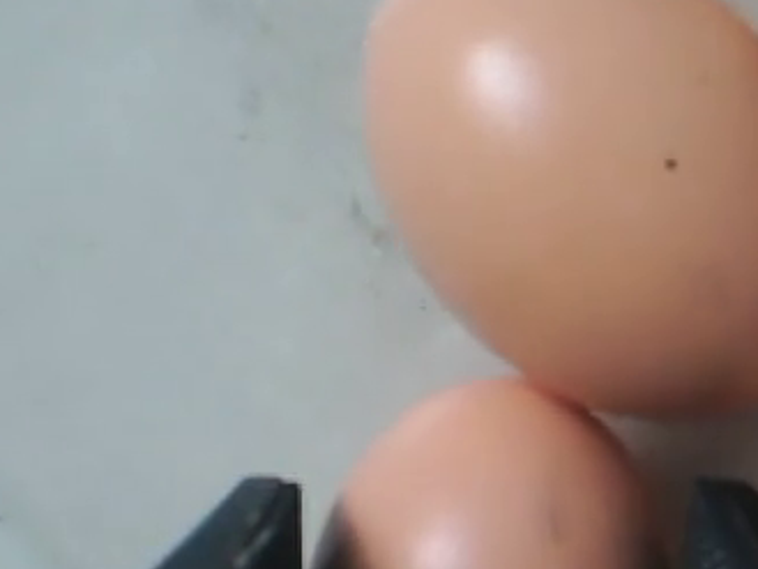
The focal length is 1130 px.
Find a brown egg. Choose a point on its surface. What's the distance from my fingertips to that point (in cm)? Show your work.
Where the fingertips would meet: at (501, 561), depth ≈ 12.0 cm
Brown egg: at (604, 169), depth ≈ 9.8 cm
Forward = object depth - fingertip depth = 9.8 - 12.0 = -2.2 cm
Right of the fingertips ≈ 0.9 cm
Down from the fingertips ≈ -4.0 cm
Straight-line distance = √(forward² + right² + down²) = √((-2.2)² + 0.9² + (-4.0)²) = 4.7 cm
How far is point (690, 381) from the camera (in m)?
0.104
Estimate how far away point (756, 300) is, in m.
0.100
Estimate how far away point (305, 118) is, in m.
0.145
